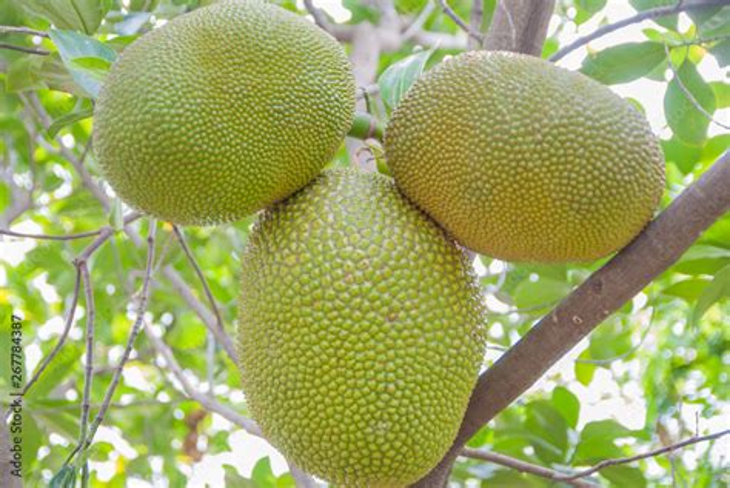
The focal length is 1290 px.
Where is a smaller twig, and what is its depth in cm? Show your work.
Location: (133, 336)
Endpoints: (87, 447), (154, 222)
Size in pixels = √((154 − 87)² + (447 − 222)²) = 235 px
Real size ≈ 28.0 cm
Distance = focal length × real size ÷ size in pixels = 1290 × 28.0 ÷ 235 = 153.7 cm
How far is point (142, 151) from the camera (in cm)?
131.4
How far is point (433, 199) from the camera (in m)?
1.381
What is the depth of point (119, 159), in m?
1.330
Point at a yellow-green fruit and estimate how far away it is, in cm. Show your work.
Location: (356, 331)
Endpoints: (334, 171), (378, 485)
Size in pixels = √((378 − 334)² + (485 − 171)²) = 317 px
Real size ≈ 32.4 cm
Distance = focal length × real size ÷ size in pixels = 1290 × 32.4 ÷ 317 = 131.8 cm
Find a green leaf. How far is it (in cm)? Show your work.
Location: (624, 62)
Endpoints: (581, 71), (664, 53)
Size in pixels = √((664 − 581)² + (71 − 53)²) = 85 px
Real size ≈ 11.1 cm
Distance = focal length × real size ÷ size in pixels = 1290 × 11.1 ÷ 85 = 168.5 cm
